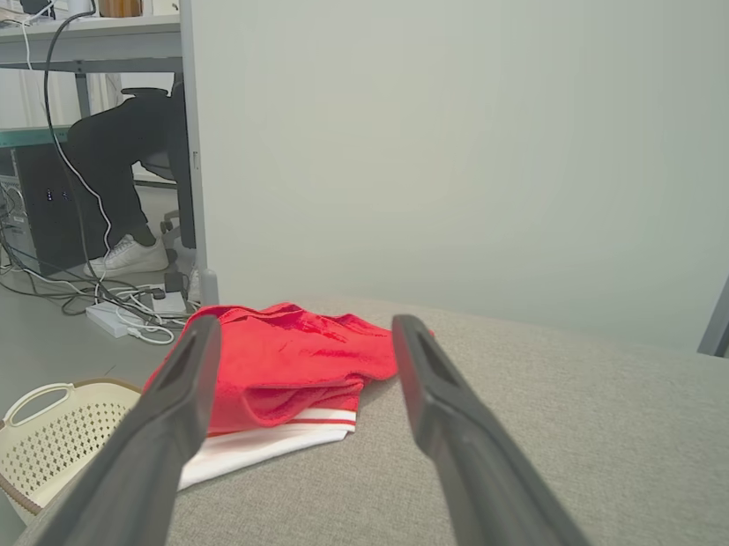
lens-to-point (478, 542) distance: 0.06 meters
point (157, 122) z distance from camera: 1.59 meters
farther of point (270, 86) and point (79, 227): Point (79, 227)
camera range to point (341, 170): 0.85 meters
